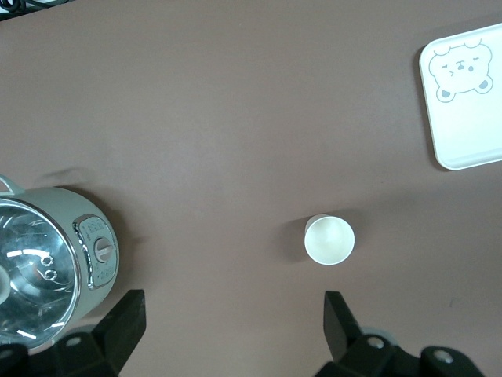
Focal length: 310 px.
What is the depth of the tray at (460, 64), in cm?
51.8
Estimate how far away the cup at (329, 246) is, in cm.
49.0
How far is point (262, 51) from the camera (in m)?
0.533
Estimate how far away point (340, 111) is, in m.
0.534
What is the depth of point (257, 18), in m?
0.528
